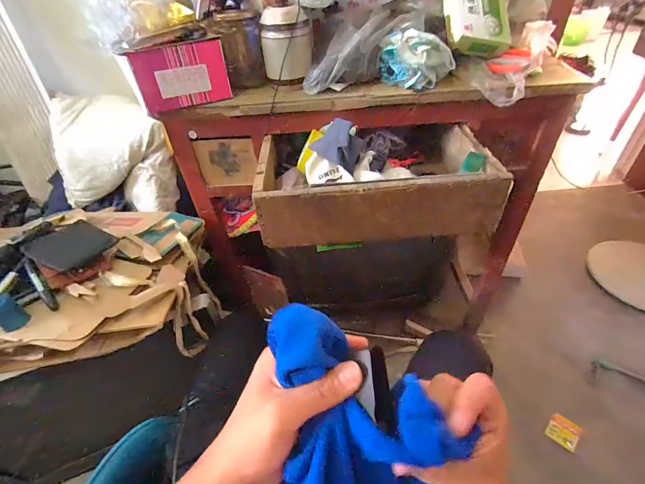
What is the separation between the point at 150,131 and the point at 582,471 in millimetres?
1454

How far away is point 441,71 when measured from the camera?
24.36 inches

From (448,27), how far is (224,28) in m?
0.425

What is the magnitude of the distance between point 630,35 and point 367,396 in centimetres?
258.8

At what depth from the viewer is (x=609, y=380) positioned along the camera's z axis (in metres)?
0.995

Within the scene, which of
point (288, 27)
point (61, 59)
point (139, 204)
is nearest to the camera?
point (288, 27)

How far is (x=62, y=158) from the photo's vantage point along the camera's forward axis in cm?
91.8

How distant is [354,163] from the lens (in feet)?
1.828

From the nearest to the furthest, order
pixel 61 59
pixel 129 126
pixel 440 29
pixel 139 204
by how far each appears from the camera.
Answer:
pixel 440 29, pixel 129 126, pixel 139 204, pixel 61 59

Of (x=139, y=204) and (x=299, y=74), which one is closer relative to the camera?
(x=299, y=74)

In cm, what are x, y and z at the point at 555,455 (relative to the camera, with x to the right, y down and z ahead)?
(66.3, 60.7, 93.8)

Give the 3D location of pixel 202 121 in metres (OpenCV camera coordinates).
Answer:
(-0.243, -0.245, 0.669)

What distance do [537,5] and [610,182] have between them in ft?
5.363

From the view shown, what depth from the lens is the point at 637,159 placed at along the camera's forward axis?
1.659 meters

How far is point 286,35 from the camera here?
0.614m

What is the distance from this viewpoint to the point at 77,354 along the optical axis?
578mm

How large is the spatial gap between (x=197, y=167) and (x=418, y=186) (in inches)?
19.09

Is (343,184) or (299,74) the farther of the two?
(299,74)

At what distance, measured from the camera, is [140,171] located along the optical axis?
92.1cm

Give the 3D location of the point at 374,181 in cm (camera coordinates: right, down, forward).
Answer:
(8.2, -9.5, 52.1)

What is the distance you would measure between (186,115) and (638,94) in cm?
238.2

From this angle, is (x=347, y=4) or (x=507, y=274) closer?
(x=347, y=4)

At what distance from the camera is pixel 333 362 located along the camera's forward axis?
23.2cm
